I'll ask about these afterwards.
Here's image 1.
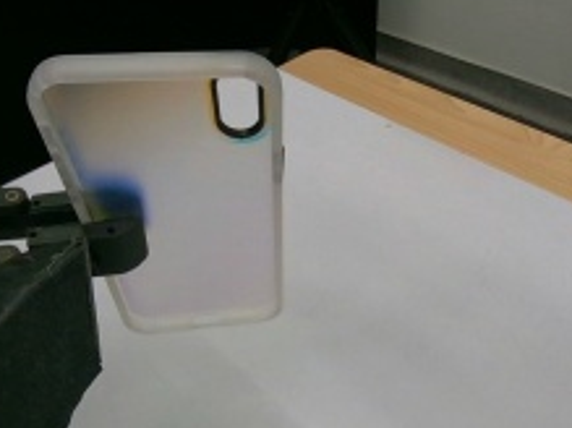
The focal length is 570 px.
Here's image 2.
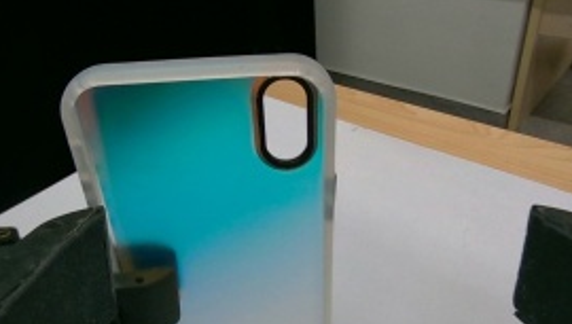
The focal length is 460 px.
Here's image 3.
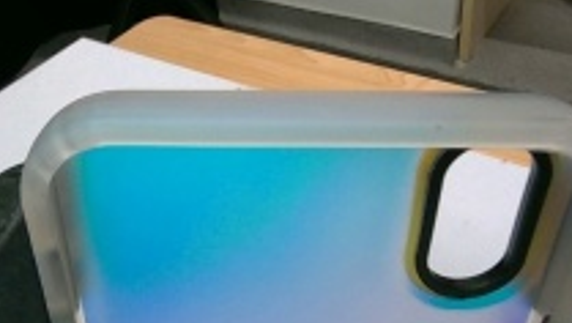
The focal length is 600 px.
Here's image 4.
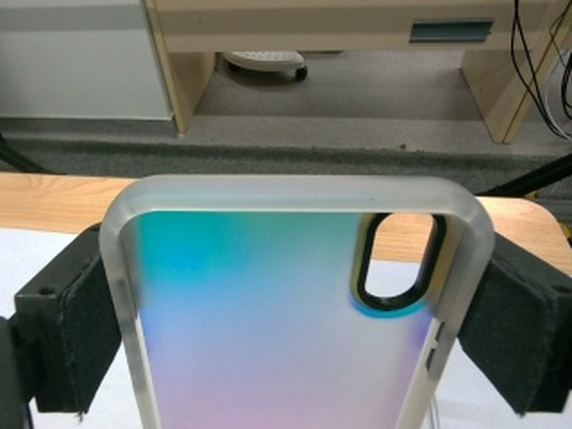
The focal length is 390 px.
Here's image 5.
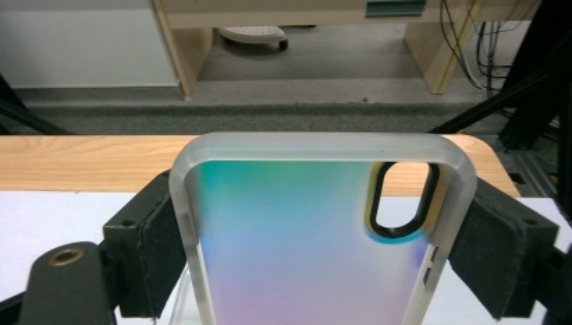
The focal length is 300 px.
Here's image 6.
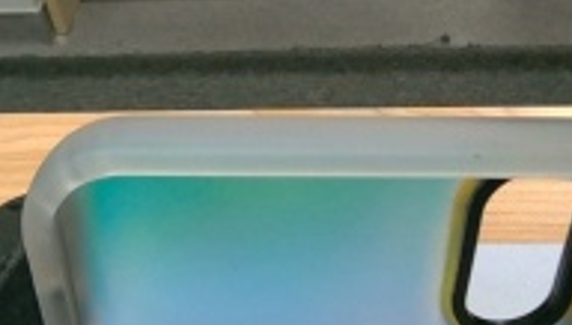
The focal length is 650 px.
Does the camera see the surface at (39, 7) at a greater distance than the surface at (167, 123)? Yes
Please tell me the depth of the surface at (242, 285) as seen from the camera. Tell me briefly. 7 centimeters, roughly.
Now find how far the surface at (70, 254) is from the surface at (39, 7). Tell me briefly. Around 145 centimeters.
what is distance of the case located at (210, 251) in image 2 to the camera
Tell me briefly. Looks like 15 centimeters.
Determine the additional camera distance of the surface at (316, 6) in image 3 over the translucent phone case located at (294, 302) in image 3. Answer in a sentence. It's 164 centimeters farther away.
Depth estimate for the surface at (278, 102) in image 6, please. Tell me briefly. About 128 centimeters from the camera.
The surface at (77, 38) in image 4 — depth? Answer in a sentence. It's about 124 centimeters away.
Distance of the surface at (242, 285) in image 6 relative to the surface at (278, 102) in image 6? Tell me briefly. About 121 centimeters apart.
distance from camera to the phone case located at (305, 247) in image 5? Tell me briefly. Estimated at 8 centimeters.
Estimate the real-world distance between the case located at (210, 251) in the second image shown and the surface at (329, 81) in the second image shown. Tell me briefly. Roughly 7 centimeters in a straight line.
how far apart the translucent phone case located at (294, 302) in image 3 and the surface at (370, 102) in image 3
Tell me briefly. Just about 3 centimeters.
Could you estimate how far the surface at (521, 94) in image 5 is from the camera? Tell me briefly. 94 centimeters, roughly.
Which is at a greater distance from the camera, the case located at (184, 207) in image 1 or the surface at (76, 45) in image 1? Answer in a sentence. The surface at (76, 45) in image 1 is the farther one.
